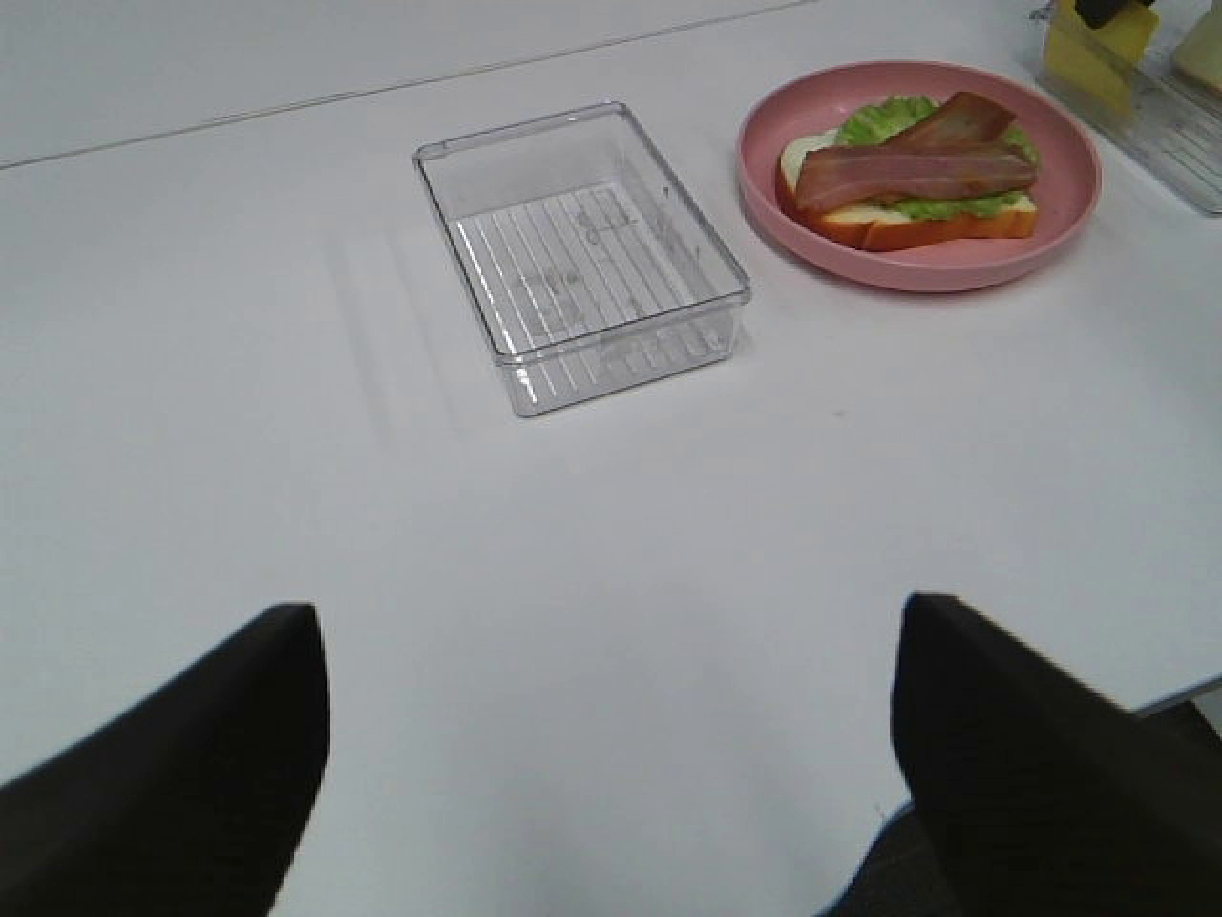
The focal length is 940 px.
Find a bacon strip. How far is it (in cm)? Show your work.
Pixel: (837, 176)
Opposite edges: (799, 181), (1025, 160)
Size in pixels = sqrt((1025 - 799)**2 + (181 - 160)**2) = 227 px
True size ~ 13.1 cm
Depth = focal length * true size / size in pixels = 940 * 13.1 / 227 = 54.2 cm
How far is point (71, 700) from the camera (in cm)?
38.4
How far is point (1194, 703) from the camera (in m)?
0.38
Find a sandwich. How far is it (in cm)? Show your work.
Pixel: (913, 172)
Opposite edges: (775, 184), (1037, 159)
Size in pixels = sqrt((1037 - 775)**2 + (184 - 159)**2) = 263 px
True size ~ 14.9 cm
Depth = focal length * true size / size in pixels = 940 * 14.9 / 263 = 53.3 cm
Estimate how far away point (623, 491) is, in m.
0.45
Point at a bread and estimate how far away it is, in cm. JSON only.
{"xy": [871, 228], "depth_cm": 53.2}
